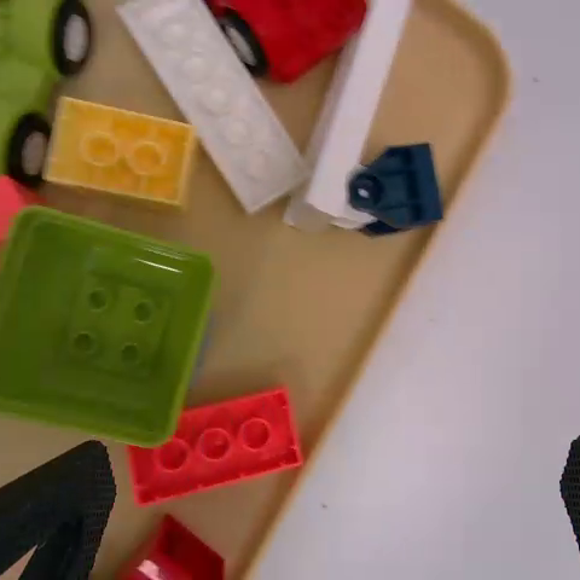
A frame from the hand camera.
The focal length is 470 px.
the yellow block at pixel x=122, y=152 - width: 3.3cm
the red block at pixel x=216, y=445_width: 3.1cm
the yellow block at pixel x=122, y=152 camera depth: 17.5cm
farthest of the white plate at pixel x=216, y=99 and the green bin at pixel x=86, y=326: the white plate
